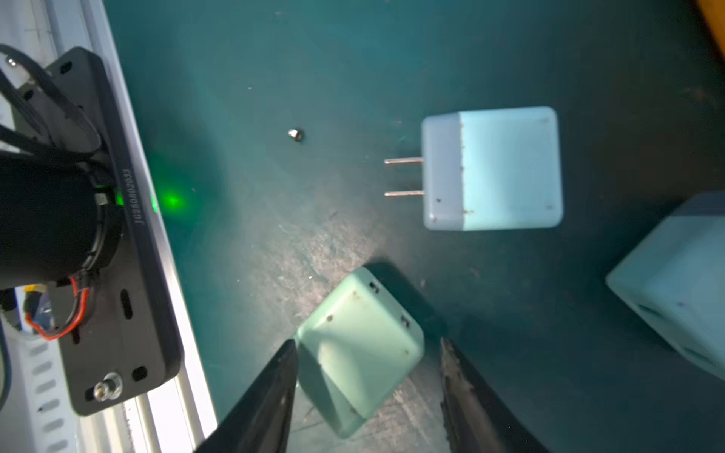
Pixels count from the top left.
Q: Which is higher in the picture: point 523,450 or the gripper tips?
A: The gripper tips are higher in the picture.
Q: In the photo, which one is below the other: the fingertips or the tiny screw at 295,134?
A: The fingertips appear below the tiny screw at 295,134 in the photo.
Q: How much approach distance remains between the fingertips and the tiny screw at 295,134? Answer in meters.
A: Roughly 0.075m ahead of the tips.
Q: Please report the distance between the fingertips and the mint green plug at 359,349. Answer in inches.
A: Around 0.3in to the mint green plug at 359,349.
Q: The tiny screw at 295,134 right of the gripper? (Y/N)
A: N
